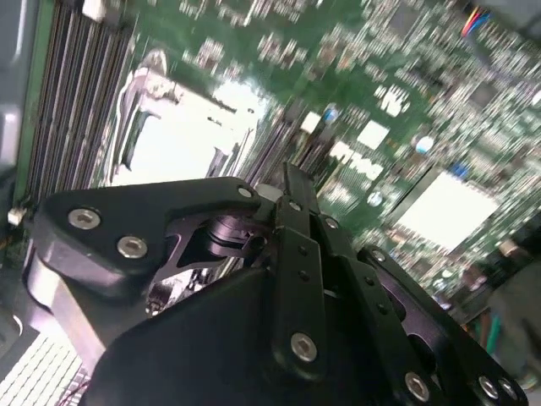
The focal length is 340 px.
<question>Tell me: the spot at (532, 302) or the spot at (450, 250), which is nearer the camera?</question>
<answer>The spot at (532, 302) is in front.</answer>
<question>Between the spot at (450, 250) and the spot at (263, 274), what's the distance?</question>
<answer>roughly 6.7in</answer>
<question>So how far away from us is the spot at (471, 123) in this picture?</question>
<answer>Around 7.1in.</answer>
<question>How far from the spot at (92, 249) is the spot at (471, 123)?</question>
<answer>Approximately 7.6in.</answer>
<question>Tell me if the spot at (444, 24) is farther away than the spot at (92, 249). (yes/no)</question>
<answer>Yes</answer>
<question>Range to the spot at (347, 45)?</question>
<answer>Approximately 6.6in.</answer>
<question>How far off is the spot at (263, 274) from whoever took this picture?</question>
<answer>It's 3.5in away.</answer>
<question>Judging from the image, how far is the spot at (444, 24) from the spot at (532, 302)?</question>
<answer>About 6.1in, straight-line.</answer>
